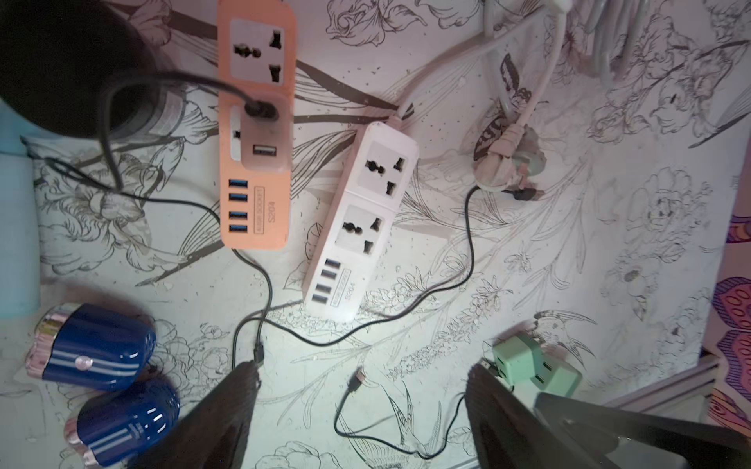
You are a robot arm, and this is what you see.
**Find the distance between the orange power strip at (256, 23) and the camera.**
17.0 cm

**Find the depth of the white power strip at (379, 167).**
21.3 cm

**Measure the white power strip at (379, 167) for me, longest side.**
15.7 cm

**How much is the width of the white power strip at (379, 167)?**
5.4 cm

